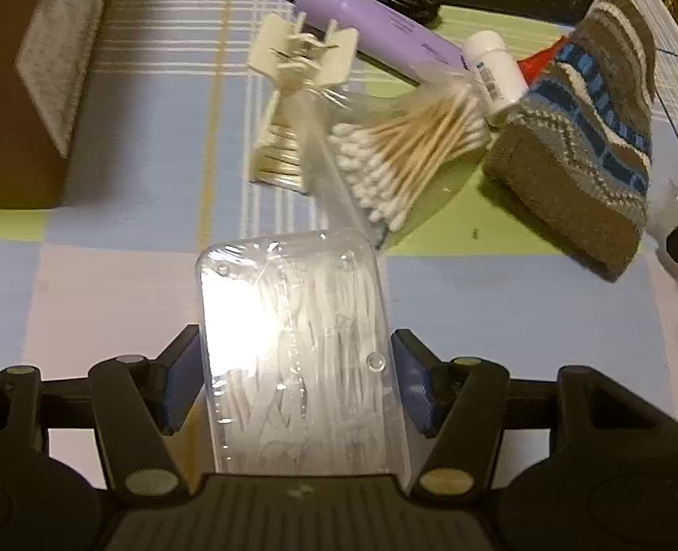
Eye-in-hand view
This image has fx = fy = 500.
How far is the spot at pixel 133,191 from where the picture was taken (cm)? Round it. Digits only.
20
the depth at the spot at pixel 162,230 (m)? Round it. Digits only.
0.20
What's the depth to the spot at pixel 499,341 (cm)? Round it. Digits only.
21
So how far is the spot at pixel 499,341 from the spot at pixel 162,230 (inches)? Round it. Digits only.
6
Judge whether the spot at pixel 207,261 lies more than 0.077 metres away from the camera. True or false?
True
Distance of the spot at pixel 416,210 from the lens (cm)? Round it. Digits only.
22
